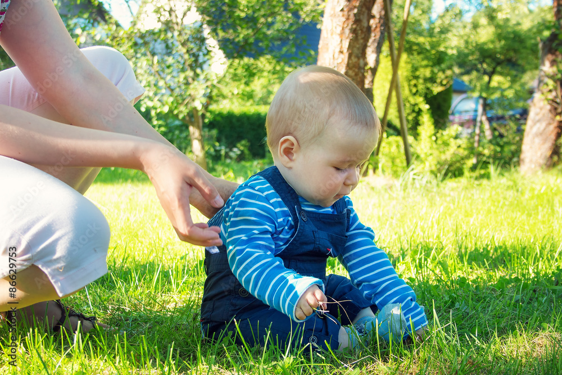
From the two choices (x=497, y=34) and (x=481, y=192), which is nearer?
(x=481, y=192)

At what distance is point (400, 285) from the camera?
65.7 inches

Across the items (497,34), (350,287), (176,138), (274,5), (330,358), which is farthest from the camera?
(497,34)

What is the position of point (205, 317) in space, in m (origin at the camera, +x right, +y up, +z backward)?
(-0.27, -0.46, -1.60)

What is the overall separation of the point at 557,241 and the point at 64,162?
2.65 m

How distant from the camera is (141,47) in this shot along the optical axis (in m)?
6.64

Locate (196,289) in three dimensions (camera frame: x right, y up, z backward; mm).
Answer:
(-383, -460, -2051)

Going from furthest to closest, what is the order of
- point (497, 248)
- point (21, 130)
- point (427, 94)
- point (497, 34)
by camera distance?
1. point (497, 34)
2. point (427, 94)
3. point (497, 248)
4. point (21, 130)

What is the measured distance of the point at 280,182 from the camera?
1.56 m

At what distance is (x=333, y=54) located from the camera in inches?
176

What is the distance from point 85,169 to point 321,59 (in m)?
3.42

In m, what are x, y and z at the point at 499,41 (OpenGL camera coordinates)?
(6.70, 4.47, -13.91)

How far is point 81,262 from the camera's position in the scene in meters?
1.19

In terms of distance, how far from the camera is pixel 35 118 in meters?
1.24

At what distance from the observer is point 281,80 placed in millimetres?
8328

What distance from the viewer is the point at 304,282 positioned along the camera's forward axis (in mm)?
1337

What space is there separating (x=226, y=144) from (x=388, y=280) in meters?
10.1

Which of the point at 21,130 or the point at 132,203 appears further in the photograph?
the point at 132,203

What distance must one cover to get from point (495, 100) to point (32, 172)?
11.9 m

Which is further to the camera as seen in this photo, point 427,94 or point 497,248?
point 427,94

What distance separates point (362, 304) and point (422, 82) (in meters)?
9.25

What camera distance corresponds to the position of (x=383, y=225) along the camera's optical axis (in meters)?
3.16

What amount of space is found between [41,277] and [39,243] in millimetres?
125
